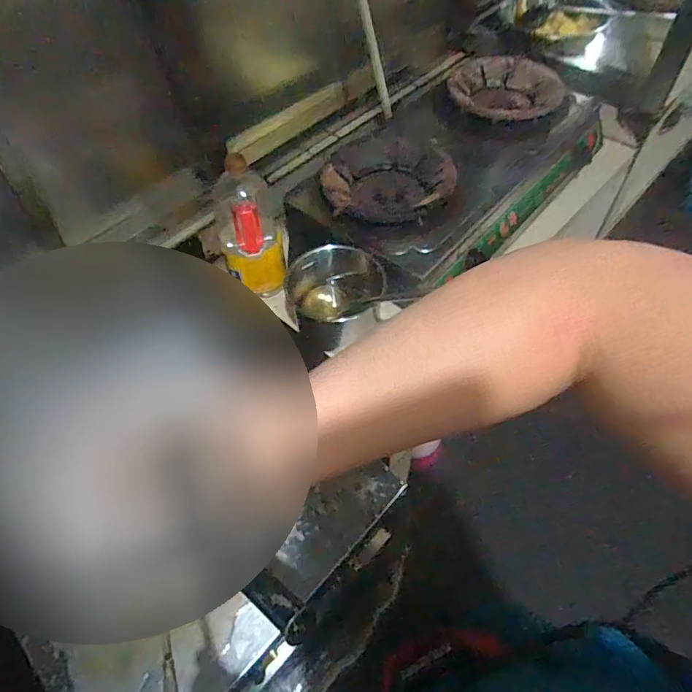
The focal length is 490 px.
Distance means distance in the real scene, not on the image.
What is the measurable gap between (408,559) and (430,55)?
46.60 inches

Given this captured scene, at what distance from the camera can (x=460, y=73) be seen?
107.0cm

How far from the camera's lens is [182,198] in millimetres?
1006

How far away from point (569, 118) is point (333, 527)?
96.2 cm

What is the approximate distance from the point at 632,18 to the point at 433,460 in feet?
4.462

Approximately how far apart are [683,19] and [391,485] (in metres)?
1.039

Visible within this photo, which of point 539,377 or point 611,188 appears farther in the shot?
point 611,188

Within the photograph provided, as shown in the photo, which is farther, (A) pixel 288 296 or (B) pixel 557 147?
(B) pixel 557 147

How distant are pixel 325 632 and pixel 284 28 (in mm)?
1129

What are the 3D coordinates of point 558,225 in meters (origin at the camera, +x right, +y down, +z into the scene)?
(0.443, -0.252, 1.015)

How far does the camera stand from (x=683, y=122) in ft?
5.648

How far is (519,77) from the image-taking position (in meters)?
1.058

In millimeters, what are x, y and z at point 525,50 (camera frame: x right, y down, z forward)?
(464, -761, 1254)

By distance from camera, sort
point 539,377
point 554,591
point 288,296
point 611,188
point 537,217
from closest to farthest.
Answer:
point 539,377
point 554,591
point 288,296
point 537,217
point 611,188

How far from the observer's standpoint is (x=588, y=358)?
205 mm

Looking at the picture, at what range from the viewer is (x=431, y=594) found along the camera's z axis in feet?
2.236

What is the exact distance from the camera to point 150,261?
3.369 ft

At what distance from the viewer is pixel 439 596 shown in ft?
2.229

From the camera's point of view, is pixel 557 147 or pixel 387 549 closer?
pixel 387 549

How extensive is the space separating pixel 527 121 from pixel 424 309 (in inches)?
38.38

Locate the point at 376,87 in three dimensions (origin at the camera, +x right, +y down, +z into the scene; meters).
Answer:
(0.069, -0.588, 1.108)

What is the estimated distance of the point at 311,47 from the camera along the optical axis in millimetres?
1075

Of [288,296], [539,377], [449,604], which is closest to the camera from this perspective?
[539,377]
